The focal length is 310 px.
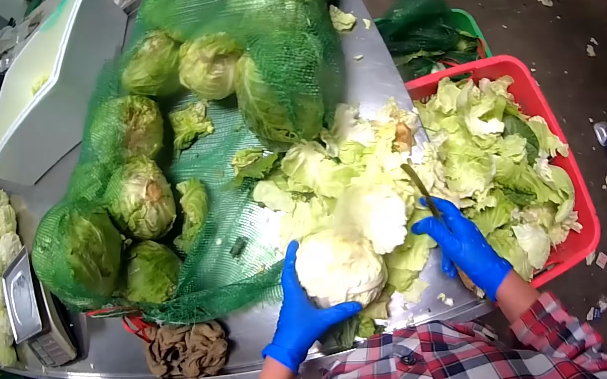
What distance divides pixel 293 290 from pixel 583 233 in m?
0.759

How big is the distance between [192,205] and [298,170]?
0.669 feet

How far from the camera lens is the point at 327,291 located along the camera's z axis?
0.381m

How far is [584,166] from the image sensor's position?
98.6 cm

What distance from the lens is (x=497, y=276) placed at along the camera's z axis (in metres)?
0.317

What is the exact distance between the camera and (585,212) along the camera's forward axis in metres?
0.549

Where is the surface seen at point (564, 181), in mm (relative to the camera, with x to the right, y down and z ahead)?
(632, -21, 563)

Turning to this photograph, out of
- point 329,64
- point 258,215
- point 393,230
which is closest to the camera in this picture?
point 393,230

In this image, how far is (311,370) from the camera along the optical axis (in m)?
0.430

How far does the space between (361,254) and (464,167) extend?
0.465 metres

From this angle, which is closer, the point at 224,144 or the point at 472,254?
the point at 472,254

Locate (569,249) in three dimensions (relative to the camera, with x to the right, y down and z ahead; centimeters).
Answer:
(68.0, 16.1, 57.6)

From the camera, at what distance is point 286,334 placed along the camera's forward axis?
365 mm

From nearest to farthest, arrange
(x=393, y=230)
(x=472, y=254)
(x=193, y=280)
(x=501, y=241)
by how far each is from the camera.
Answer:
1. (x=472, y=254)
2. (x=393, y=230)
3. (x=193, y=280)
4. (x=501, y=241)

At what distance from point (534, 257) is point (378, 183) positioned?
1.579 ft

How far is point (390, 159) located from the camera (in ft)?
1.487

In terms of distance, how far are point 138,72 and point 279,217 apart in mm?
400

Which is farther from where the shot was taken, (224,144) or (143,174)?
(224,144)

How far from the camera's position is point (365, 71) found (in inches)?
21.57

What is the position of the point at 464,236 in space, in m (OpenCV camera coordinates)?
(0.198, 0.059, 0.345)

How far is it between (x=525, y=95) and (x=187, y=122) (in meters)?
0.854

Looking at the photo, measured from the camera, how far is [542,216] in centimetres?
63.1

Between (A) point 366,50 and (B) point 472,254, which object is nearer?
(B) point 472,254
